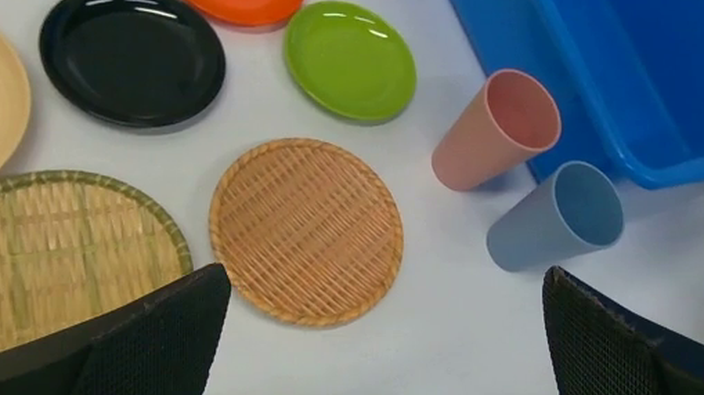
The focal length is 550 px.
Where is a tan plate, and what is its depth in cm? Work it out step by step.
Pixel: (307, 232)
Opposite edges: (210, 233), (401, 233)
Size in the image = 401 - 210 = 191 px
True size ≈ 17.4 cm
Distance from the camera = focal length × true size / size in the image = 550 × 17.4 / 191 = 50.1 cm
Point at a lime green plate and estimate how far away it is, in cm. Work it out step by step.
Pixel: (346, 57)
Opposite edges: (286, 29), (412, 92)
Size in the image = √((412 - 286)² + (92 - 29)²) = 141 px
True size ≈ 14.9 cm
Distance from the camera = focal length × true size / size in the image = 550 × 14.9 / 141 = 58.1 cm
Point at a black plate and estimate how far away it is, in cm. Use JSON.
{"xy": [129, 53], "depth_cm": 48.4}
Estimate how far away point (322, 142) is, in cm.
52.0
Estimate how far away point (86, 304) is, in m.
0.397
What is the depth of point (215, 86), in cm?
50.2
